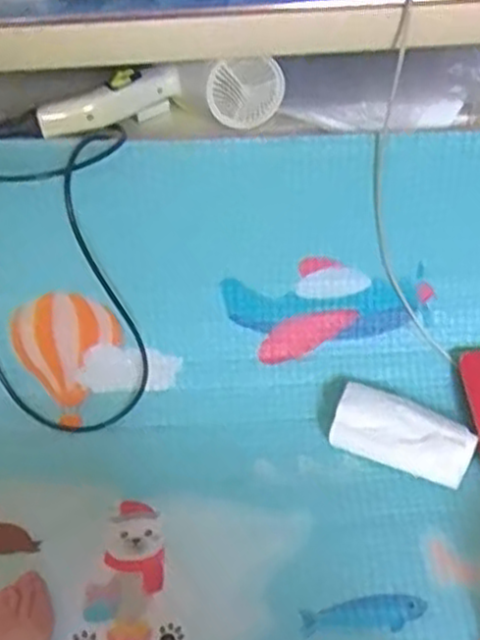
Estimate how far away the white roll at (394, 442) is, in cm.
77.1
